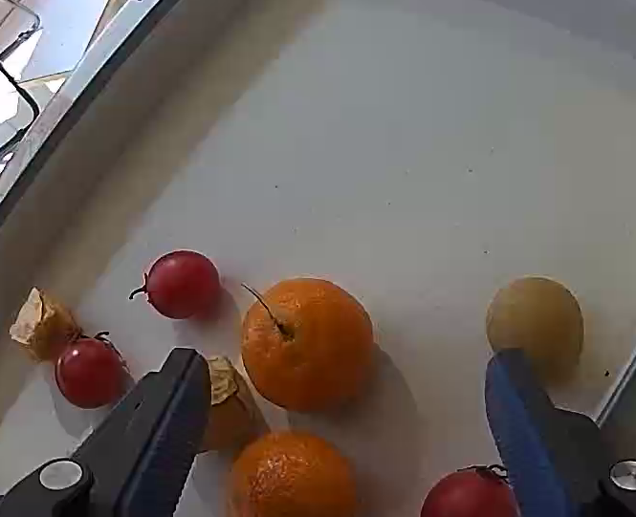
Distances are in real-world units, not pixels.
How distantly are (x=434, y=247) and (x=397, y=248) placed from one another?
12 millimetres

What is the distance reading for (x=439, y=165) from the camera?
0.600 feet

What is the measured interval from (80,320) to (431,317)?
0.132 m

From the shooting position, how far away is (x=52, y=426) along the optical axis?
202 mm

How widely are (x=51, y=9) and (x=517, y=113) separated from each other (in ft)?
5.121

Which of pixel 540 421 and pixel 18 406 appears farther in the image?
pixel 18 406

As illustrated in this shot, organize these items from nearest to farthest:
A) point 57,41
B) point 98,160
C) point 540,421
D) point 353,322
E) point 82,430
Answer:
point 540,421, point 353,322, point 82,430, point 98,160, point 57,41

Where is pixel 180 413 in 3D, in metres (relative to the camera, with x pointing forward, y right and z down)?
(0.098, -0.024, 0.027)

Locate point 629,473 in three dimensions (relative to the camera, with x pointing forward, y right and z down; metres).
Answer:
(0.073, 0.044, 0.032)

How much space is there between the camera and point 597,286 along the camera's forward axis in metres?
0.152

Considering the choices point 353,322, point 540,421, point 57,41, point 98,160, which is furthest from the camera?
point 57,41

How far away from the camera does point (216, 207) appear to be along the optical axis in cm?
20.8

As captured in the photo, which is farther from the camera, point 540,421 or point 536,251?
point 536,251

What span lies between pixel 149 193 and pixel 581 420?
181mm

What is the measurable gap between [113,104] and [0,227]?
6.8cm

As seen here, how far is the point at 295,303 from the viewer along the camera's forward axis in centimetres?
15.0

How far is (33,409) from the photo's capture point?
209mm

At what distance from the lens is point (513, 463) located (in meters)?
0.097

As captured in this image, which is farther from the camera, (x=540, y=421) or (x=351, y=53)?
(x=351, y=53)

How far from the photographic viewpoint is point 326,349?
14.8 cm

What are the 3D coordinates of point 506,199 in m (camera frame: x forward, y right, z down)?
(0.171, 0.057, -0.017)

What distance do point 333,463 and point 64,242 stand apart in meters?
0.154

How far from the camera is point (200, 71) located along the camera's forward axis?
238 millimetres
